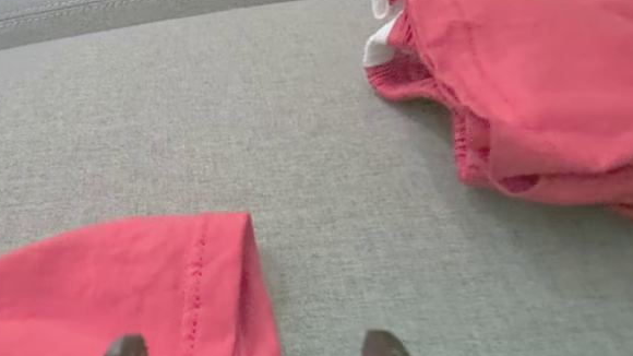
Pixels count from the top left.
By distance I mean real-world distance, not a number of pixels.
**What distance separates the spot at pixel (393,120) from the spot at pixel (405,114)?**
0.7 centimeters

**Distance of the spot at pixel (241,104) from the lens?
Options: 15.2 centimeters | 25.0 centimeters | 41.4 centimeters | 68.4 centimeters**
25.0 centimeters

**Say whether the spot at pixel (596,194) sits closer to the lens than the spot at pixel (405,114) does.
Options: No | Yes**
Yes

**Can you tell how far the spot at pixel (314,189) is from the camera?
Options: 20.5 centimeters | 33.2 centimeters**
20.5 centimeters

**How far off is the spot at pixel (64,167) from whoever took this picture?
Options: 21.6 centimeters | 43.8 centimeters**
21.6 centimeters

